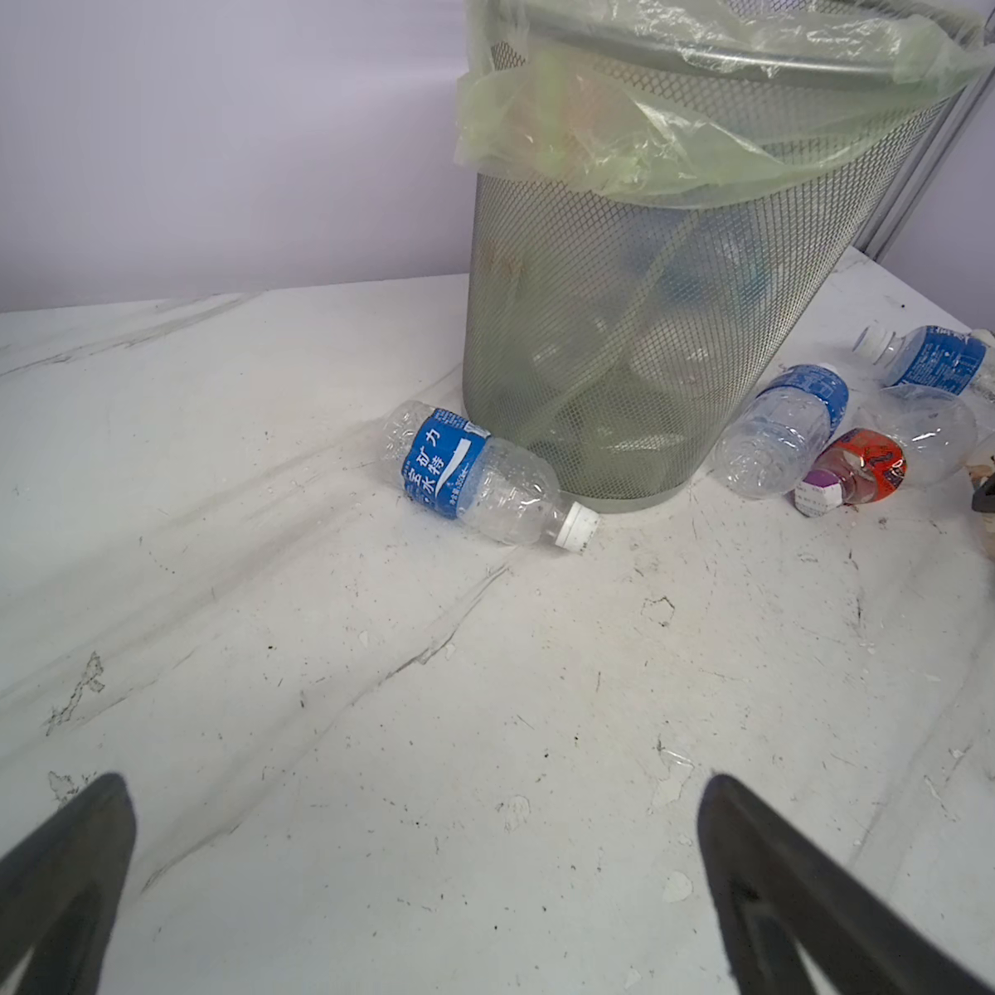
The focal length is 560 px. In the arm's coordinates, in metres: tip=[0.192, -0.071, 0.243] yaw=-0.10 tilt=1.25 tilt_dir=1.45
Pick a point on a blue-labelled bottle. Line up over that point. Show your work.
Blue-labelled bottle: pixel (478, 478)
Spot straight below the gripper: (386, 986)
Error right in the picture ≈ 0.054 m
Error up in the picture ≈ 0.249 m
Picture right, in the arm's axes = (cos(yaw), sin(yaw)) = (cos(-0.10), sin(-0.10)) = (0.995, -0.100)
Picture up, in the arm's axes = (-sin(yaw), cos(yaw)) = (0.100, 0.995)
Move = error right · picture right + error up · picture up = 0.054 · (0.995, -0.100) + 0.249 · (0.100, 0.995) = (0.079, 0.242) m
New position = tip + move = (0.192, -0.071) + (0.079, 0.242) = (0.271, 0.171) m
Distance to move = √(0.079² + 0.242²) = 0.255 m
Lined up already (within 0.02 m)? 0.255 ≥ 0.02, so no
